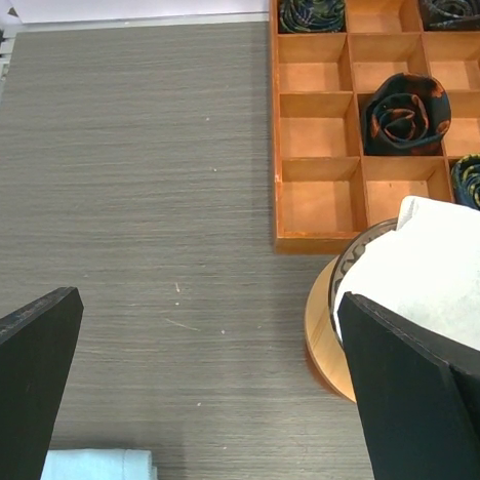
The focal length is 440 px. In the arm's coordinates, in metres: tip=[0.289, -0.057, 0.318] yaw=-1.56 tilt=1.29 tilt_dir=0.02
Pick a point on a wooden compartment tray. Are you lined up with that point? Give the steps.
Wooden compartment tray: at (343, 189)
Spot straight below the gripper: (227, 395)
Error right in the picture ≈ 0.130 m
Error up in the picture ≈ 0.215 m
Picture right, in the arm's axes = (cos(yaw), sin(yaw)) = (cos(-1.56), sin(-1.56)) = (0.011, -1.000)
Picture up, in the arm's axes = (-sin(yaw), cos(yaw)) = (1.000, 0.011)
Move = error right * picture right + error up * picture up = 0.130 * (0.011, -1.000) + 0.215 * (1.000, 0.011) = (0.216, -0.128) m
Goal = tip + move = (0.289, -0.057) + (0.216, -0.128) = (0.505, -0.185) m
Length of the move = sqrt(0.216^2 + (-0.128)^2) = 0.251 m
Lined up (within 0.02 m)? 0.251 >= 0.02, so no
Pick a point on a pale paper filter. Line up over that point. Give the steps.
Pale paper filter: at (445, 271)
Spot straight below the gripper: (227, 395)
Error right in the picture ≈ 0.121 m
Error up in the picture ≈ 0.040 m
Picture right, in the arm's axes = (cos(yaw), sin(yaw)) = (cos(-1.56), sin(-1.56)) = (0.011, -1.000)
Picture up, in the arm's axes = (-sin(yaw), cos(yaw)) = (1.000, 0.011)
Move = error right * picture right + error up * picture up = 0.121 * (0.011, -1.000) + 0.040 * (1.000, 0.011) = (0.041, -0.121) m
Goal = tip + move = (0.289, -0.057) + (0.041, -0.121) = (0.330, -0.178) m
Length of the move = sqrt(0.041^2 + (-0.121)^2) = 0.128 m
Lined up before the move (within 0.02 m)? 0.128 >= 0.02, so no
